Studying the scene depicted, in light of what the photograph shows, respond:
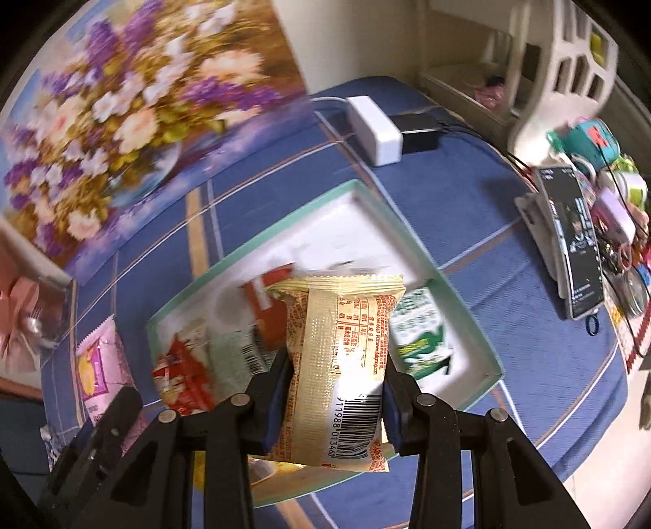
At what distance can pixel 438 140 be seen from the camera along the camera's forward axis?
261 millimetres

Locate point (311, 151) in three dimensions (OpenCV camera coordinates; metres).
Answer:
(-0.026, -0.186, 0.312)

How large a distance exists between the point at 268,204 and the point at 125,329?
292 mm

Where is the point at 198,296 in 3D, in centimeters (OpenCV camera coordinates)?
(-15.1, 1.2, 25.9)

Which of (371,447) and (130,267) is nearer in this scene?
(371,447)

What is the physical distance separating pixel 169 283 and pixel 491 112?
1.842 ft

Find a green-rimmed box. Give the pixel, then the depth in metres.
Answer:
[467, 313], 0.180 metres

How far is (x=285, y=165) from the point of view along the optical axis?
1.027 feet

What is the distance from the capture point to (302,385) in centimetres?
8.9

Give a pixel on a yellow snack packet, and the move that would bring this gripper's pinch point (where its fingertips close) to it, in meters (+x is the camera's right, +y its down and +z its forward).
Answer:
(341, 366), offset (0.004, -0.006, -0.039)

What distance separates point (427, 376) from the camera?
19.5cm

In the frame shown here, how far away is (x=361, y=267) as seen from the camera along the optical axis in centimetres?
24.0

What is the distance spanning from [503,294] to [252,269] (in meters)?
0.265

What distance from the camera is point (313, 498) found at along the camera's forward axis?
17.5 centimetres

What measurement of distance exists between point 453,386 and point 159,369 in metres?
0.258

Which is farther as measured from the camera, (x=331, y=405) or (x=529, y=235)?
(x=529, y=235)

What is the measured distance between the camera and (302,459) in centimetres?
8.3

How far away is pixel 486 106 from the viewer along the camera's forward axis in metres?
0.278

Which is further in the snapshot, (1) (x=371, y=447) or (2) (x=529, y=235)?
(2) (x=529, y=235)
